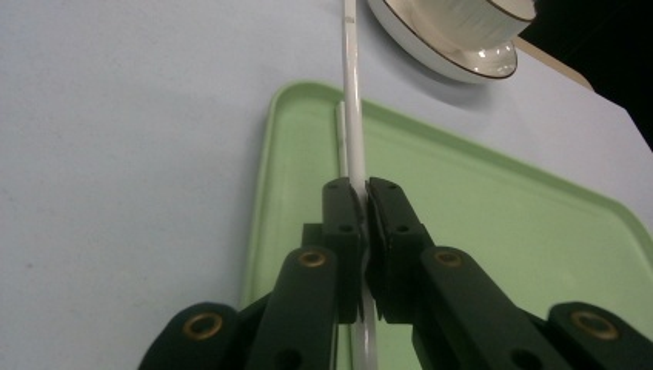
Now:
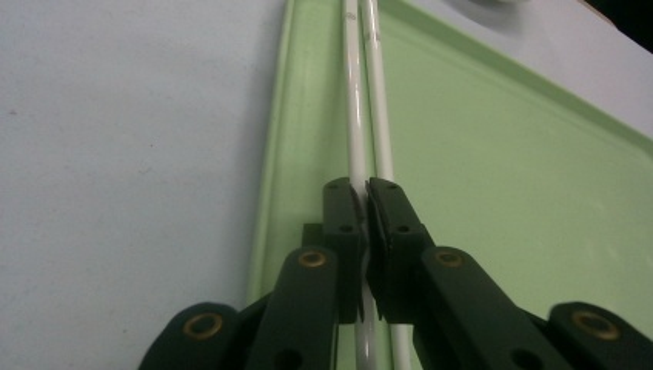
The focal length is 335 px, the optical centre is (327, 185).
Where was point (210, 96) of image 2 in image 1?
[193, 221]
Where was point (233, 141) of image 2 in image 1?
[213, 262]
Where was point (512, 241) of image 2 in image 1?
hidden
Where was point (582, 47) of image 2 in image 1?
[551, 110]
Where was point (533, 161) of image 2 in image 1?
[500, 239]
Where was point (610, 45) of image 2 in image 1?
[579, 104]
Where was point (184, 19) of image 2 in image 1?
[172, 149]
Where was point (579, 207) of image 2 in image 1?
[547, 281]
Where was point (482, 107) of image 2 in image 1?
[449, 191]
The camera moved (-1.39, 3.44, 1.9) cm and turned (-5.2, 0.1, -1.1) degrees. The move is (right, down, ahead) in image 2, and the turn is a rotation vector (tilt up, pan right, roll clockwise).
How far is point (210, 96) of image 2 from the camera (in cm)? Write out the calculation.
Match in image 1: (193, 221)
Lens distortion: small
Corrected for the turn = (193, 221) rotated by (5.2, -0.1, 1.1) degrees = (193, 188)
Shift in y = 188 - 96 = 92 px
Pixels from centre = 188 - 185 = 3 px
Depth = (focal length * move down - pixels from centre * move ahead) / shift = (335 * 3.44 - 3 * 1.9) / 92 = (1152.4 - 5.7) / 92 = 1146.7 / 92 = 12.5 cm
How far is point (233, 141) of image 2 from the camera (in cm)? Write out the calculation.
Match in image 1: (213, 262)
Lens distortion: small
Corrected for the turn = (213, 262) rotated by (5.2, -0.1, 1.1) degrees = (213, 228)
Shift in y = 228 - 141 = 87 px
Pixels from centre = 228 - 185 = 43 px
Depth = (focal length * move down - pixels from centre * move ahead) / shift = (335 * 3.44 - 43 * 1.9) / 87 = (1152.4 - 81.7) / 87 = 1070.7 / 87 = 12.3 cm
